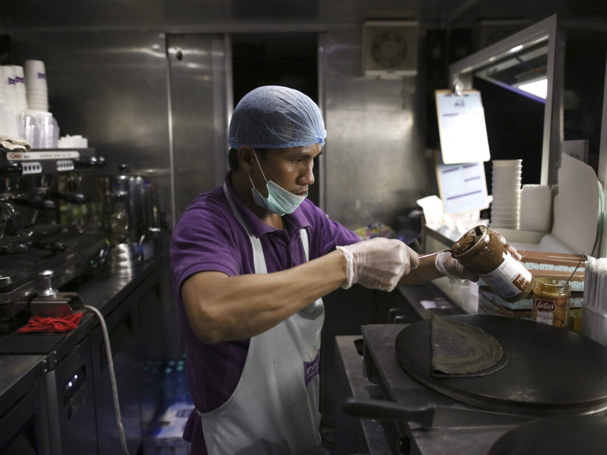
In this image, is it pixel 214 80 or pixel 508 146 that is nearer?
pixel 508 146

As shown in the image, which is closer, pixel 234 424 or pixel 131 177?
pixel 234 424

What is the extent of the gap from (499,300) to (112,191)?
248cm

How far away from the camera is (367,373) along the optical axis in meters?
1.27

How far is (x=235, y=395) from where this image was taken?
4.33 feet

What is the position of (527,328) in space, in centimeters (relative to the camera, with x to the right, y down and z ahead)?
(55, 25, 117)

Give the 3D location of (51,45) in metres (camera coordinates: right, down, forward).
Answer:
(-1.79, -1.30, 3.38)

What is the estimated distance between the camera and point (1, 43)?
10.8 feet

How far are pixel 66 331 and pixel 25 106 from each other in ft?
4.84

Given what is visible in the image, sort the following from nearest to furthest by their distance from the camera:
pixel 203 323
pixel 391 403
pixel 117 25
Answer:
pixel 391 403, pixel 203 323, pixel 117 25

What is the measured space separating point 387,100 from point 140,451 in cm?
277

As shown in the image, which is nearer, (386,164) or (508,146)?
(508,146)

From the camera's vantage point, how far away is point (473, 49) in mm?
3033

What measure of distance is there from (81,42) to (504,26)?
2787mm

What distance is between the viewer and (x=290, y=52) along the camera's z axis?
3916mm

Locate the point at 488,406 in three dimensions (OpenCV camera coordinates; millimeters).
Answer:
(334, 323, 862)

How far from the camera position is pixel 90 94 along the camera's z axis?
11.3 ft

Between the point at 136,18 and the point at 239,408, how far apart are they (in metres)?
2.81

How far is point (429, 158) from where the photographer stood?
3435mm

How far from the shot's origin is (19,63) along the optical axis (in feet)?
11.2

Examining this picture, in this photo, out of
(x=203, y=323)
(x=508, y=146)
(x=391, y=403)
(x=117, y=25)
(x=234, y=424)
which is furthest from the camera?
(x=117, y=25)

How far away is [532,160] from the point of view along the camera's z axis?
2.42 meters

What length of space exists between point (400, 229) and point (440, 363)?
2543 mm
